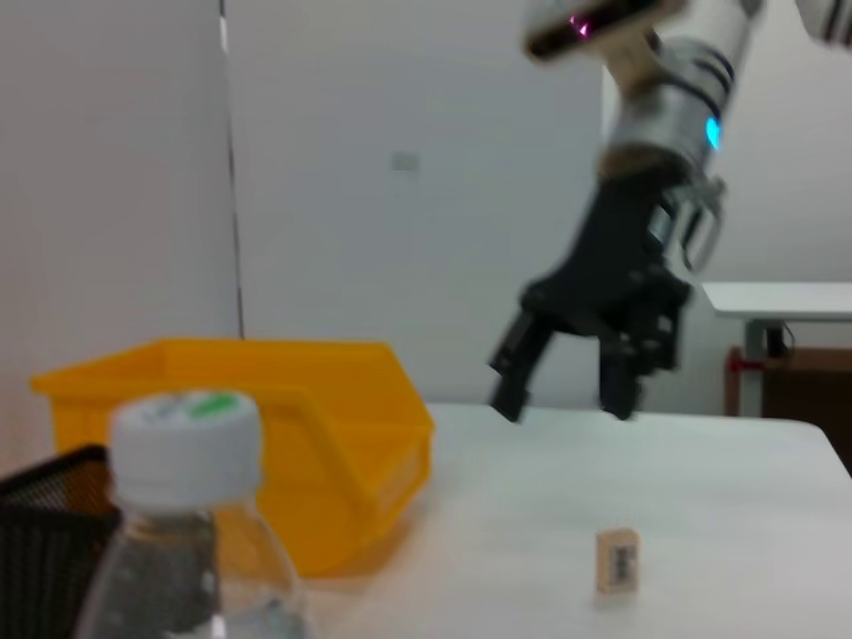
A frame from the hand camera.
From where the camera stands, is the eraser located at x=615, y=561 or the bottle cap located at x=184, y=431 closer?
bottle cap
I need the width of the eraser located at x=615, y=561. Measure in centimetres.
2
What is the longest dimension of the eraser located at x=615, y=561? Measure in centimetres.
4
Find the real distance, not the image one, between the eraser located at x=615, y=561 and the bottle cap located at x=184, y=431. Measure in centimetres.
33
